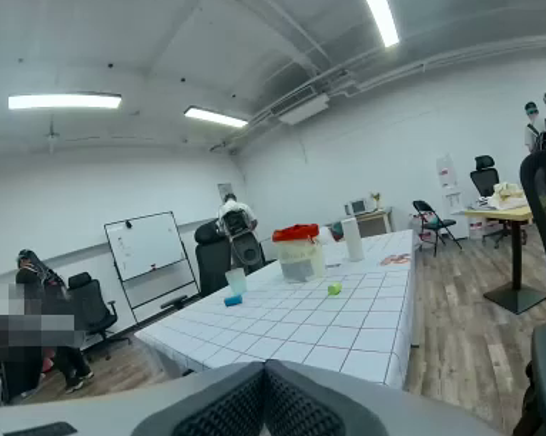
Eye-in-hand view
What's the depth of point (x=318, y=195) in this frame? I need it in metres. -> About 4.422 metres.
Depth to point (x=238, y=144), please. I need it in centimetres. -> About 543.1 centimetres.
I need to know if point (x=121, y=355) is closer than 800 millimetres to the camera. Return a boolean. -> False
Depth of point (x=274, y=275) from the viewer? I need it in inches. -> About 39.3 inches.
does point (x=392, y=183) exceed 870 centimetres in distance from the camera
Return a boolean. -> False
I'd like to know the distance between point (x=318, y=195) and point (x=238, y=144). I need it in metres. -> About 2.490 metres.
